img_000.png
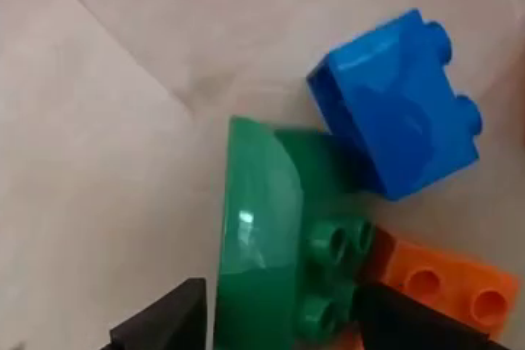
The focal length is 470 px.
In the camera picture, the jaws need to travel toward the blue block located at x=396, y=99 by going up.
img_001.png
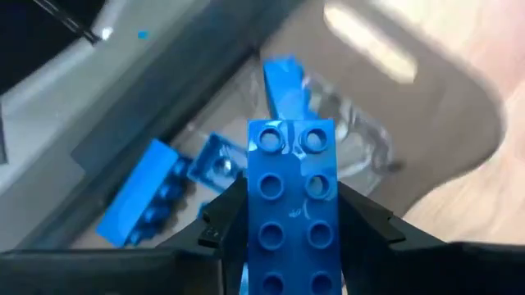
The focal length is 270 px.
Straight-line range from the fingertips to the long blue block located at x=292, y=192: 2 centimeters.
